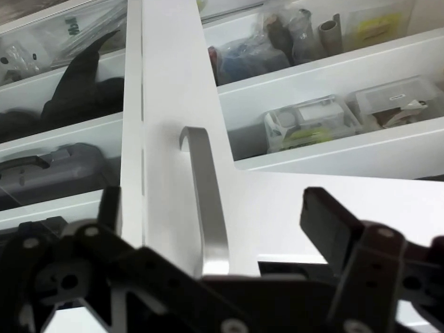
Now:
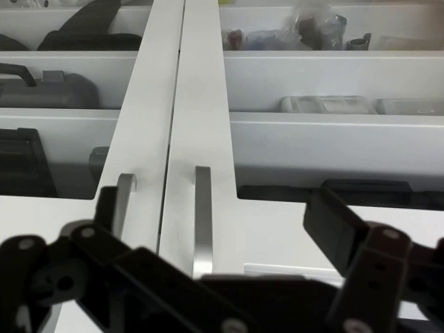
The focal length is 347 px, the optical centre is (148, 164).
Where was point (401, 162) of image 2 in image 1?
[372, 168]
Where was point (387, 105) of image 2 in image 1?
[359, 98]
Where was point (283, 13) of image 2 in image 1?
[249, 21]
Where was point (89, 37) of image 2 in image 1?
[80, 98]
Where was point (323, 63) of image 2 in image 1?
[290, 79]
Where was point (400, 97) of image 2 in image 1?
[372, 86]
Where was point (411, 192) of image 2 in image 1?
hidden
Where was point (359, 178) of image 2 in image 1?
hidden
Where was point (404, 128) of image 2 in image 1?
[363, 146]
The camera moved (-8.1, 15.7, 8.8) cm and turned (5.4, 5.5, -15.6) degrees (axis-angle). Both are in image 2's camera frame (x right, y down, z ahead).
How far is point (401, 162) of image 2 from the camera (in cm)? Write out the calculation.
Same point in image 1: (372, 168)
Lens distortion: small
Corrected for the turn = (372, 168) rotated by (-5.4, -5.5, 15.6) degrees = (317, 253)
Shift in y = 253 - 162 = 91 px
Pixels from centre = 253 - 164 = 89 px
Depth = (focal length · move down - pixels from centre · move ahead) / shift = (347 · 15.7 - 89 · 8.8) / 91 = (5447.9 - 783.2) / 91 = 4664.7 / 91 = 51.3 cm
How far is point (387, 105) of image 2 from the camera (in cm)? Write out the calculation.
Same point in image 1: (359, 98)
Lens distortion: small
Corrected for the turn = (359, 98) rotated by (-5.4, -5.5, 15.6) degrees = (320, 185)
Shift in y = 185 - 105 = 80 px
Pixels from centre = 185 - 164 = 21 px
Depth = (focal length · move down - pixels from centre · move ahead) / shift = (347 · 15.7 - 21 · 8.8) / 80 = (5447.9 - 184.8) / 80 = 5263.1 / 80 = 65.8 cm
